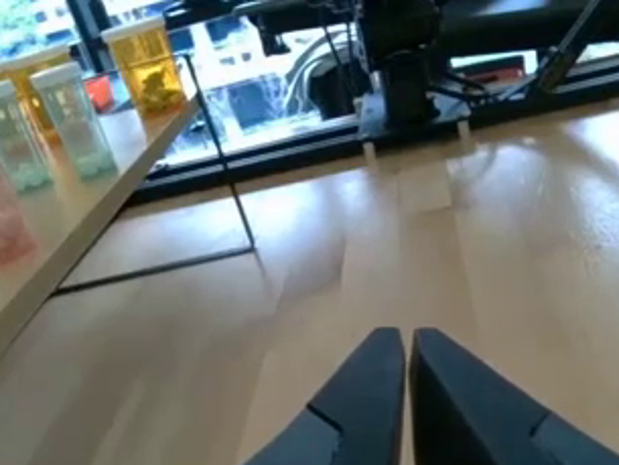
**Checking: how far is the point at (551, 55) from my camera right now? A rough figure will do.**
The camera is separated from the point at (551, 55) by 0.71 meters.

**Need the farther of the point at (181, 1) and the point at (467, 210) from the camera.**
Depth comparison of the point at (181, 1) and the point at (467, 210): the farther is the point at (181, 1).

**Is the point at (183, 17) more remote from the camera than the point at (615, 244)?**
yes

**How far away does the point at (279, 240) sit from the point where this was shot? A rough figure will do.**
The z-distance from the camera to the point at (279, 240) is 0.62 meters.

**How far does the camera sit from the point at (59, 120)? A rough figure will do.**
The camera sees the point at (59, 120) at a depth of 0.38 meters.

**how far apart the point at (467, 210) and the point at (551, 55)
A rough figure will do.**
The segment joining the point at (467, 210) and the point at (551, 55) has a length of 0.26 meters.

**What is the distance between the point at (181, 1) and the point at (615, 244), measured point to point? A rough figure will do.**
The distance of the point at (181, 1) from the point at (615, 244) is about 2.52 meters.

